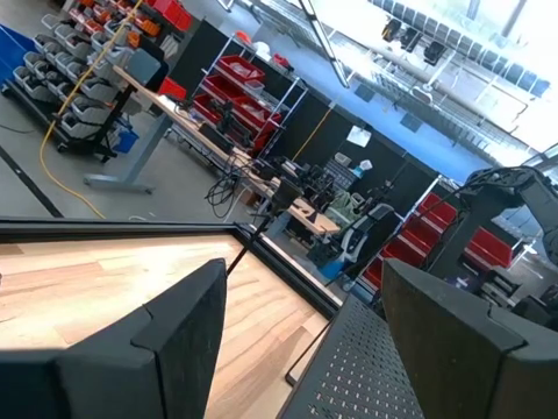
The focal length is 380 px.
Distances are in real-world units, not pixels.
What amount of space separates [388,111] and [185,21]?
9.390 feet

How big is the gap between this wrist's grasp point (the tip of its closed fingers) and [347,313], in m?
0.30

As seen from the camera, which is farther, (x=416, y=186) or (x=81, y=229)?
(x=416, y=186)

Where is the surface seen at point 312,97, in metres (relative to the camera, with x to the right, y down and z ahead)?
(0.417, -1.420, 4.791)

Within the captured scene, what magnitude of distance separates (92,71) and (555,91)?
150.55 inches

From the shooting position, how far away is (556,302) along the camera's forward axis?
1.341 feet

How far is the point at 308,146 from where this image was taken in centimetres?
470.2

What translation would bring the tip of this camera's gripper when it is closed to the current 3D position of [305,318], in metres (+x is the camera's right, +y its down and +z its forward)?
(0.040, 0.181, 0.587)

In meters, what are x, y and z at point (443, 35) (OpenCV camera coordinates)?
(1.573, -1.663, 3.619)

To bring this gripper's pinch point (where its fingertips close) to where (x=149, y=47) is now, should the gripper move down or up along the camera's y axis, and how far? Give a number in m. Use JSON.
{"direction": "up", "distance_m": 1.124}

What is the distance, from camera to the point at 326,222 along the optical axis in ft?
8.50

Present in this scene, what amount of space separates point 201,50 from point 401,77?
101.21 inches

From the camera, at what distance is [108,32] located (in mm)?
2646

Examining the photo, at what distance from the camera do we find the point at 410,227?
379.5 cm

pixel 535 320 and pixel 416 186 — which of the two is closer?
pixel 535 320

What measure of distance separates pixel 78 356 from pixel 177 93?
2.87 m

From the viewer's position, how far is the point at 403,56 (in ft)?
13.85

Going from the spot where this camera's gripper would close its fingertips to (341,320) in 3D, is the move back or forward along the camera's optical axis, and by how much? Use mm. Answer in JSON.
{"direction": "forward", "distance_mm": 245}

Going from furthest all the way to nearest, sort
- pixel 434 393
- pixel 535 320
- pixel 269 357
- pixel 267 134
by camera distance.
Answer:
pixel 267 134 > pixel 269 357 > pixel 535 320 > pixel 434 393

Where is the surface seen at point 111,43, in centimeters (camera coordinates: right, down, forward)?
(-113.6, -111.9, 251.8)

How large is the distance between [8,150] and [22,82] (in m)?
0.94

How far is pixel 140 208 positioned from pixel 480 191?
8.571 ft

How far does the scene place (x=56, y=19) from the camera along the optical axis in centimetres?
289.5

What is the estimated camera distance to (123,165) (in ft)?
10.90

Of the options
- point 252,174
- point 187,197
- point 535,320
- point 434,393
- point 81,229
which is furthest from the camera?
point 187,197

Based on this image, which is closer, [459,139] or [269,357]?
[269,357]

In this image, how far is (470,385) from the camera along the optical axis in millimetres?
67
